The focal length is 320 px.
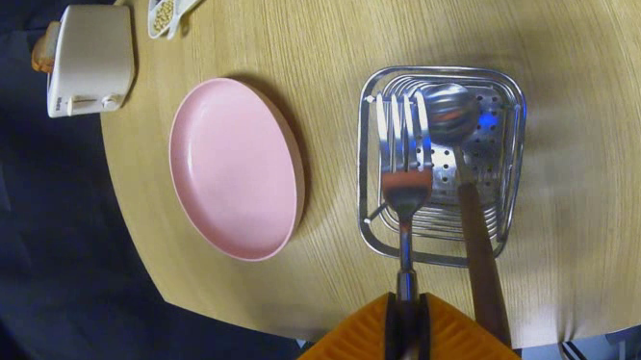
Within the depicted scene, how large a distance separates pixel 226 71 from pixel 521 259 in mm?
367

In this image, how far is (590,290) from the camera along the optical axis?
18.6 cm

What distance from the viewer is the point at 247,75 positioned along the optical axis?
0.31 meters

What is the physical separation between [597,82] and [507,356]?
21.1cm

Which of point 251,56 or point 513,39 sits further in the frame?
point 251,56

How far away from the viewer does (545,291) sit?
0.21m

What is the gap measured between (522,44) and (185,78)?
15.11 inches

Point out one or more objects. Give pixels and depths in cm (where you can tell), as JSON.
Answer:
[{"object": "wire cutlery holder", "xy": [511, 144]}, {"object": "spoon", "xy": [454, 139]}, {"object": "white toaster", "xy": [90, 61]}, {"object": "fork", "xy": [403, 168]}, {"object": "pink plate", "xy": [232, 168], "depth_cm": 34.4}]

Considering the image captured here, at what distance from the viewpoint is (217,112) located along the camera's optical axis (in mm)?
333

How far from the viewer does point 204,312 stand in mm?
543

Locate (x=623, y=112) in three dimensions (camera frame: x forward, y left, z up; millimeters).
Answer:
(139, -206, 56)

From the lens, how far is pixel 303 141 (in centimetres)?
29.2

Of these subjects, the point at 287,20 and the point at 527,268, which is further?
the point at 287,20

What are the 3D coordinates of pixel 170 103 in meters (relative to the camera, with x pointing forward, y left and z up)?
(0.400, 0.219, 0.116)

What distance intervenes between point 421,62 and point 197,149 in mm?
278

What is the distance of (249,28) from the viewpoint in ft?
0.98

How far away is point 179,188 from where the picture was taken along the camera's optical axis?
37.4 cm

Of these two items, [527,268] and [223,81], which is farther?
[223,81]
